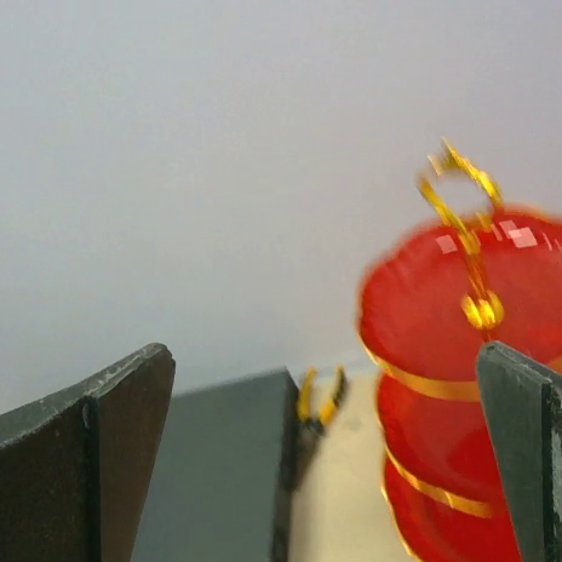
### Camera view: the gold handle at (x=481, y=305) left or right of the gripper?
Looks like right.

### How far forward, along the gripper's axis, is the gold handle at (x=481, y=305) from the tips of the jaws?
Roughly 121 millimetres.

